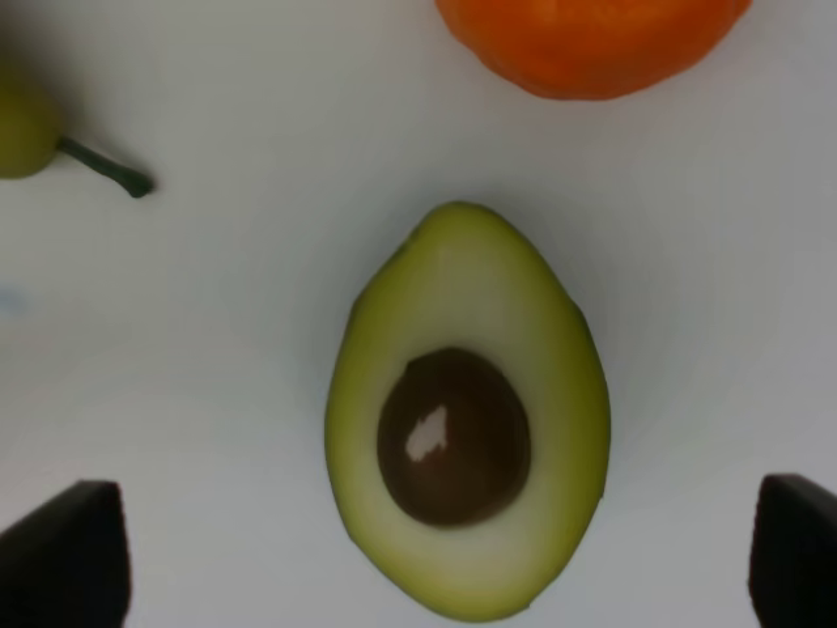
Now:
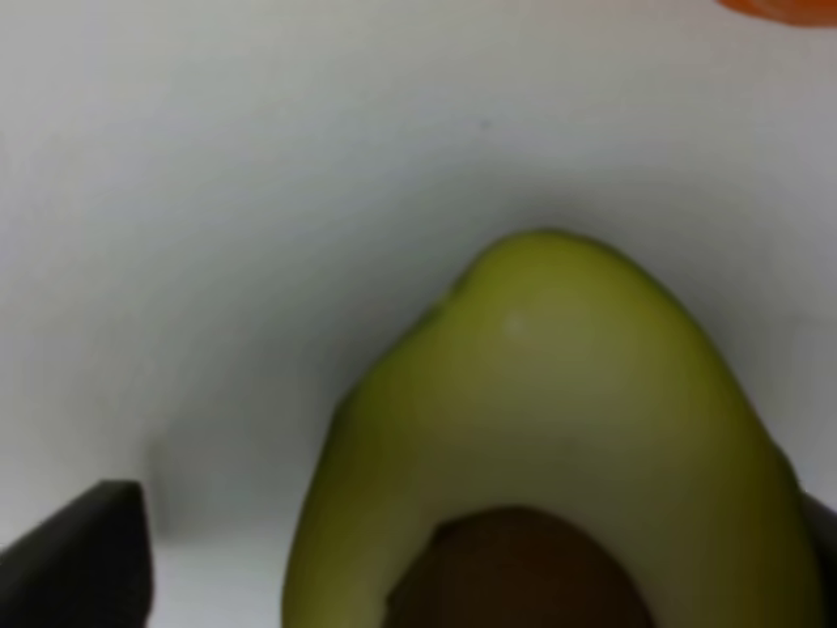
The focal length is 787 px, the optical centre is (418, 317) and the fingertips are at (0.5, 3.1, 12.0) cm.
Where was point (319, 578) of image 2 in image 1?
[344, 400]
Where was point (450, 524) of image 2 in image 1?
[414, 361]
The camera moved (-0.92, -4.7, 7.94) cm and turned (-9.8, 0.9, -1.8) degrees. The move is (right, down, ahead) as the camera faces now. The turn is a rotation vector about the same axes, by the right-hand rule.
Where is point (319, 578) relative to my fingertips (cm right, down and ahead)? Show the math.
Same point in image 1: (344, 400)
Lens distortion: small
Corrected for the turn = (344, 400) rotated by (9.8, -0.9, 1.8) degrees = (331, 262)
Shift in y = 262 − 578 = -316 px
Pixels from centre = 262 − 317 = -55 px
Depth = (focal length × move down − pixels from centre × move ahead) / shift = (787 × (-4.7) − (-55) × 7.94) / (-316) = (-3698.9 − (-436.7)) / (-316) = -3262.2 / (-316) = 10.3 cm
Right of the camera = (x − centre x) × depth / focal length = (319 − 418) × 10.3 / 787 = -1.3 cm
Down from the camera = (y − centre y) × depth / focal length = (578 − 317) × 10.3 / 787 = 3.4 cm
Offset = (right, down, depth) − fingertips = (-1.3, 3.4, 10.3) − (0.5, 3.1, 12.0) = (-1.8, 0.3, -1.7) cm
If I closed now, would that point be between the fingertips? yes
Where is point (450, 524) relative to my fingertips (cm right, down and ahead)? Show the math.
Same point in image 1: (414, 361)
Lens distortion: small
Corrected for the turn = (414, 361) rotated by (9.8, -0.9, 1.8) degrees = (402, 226)
Shift in y = 226 − 524 = -298 px
Pixels from centre = 226 − 317 = -91 px
Depth = (focal length × move down − pixels from centre × move ahead) / shift = (787 × (-4.7) − (-91) × 7.94) / (-298) = (-3698.9 − (-722.54)) / (-298) = -2976.36 / (-298) = 10.0 cm
Right of the camera = (x − centre x) × depth / focal length = (450 − 418) × 10.0 / 787 = 0.4 cm
Down from the camera = (y − centre y) × depth / focal length = (524 − 317) × 10.0 / 787 = 2.6 cm
Offset = (right, down, depth) − fingertips = (0.4, 2.6, 10.0) − (0.5, 3.1, 12.0) = (-0.1, -0.5, -2.0) cm
If I closed now, would that point be between the fingertips? maybe
